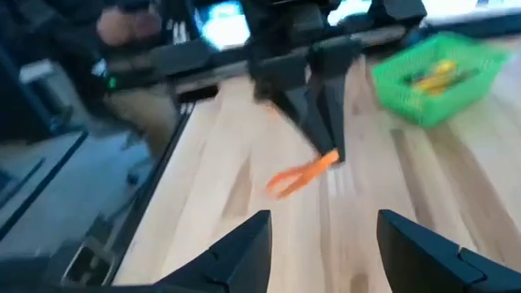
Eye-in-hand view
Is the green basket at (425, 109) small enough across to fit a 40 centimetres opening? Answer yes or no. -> Yes
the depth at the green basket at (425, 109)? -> 38.1 centimetres
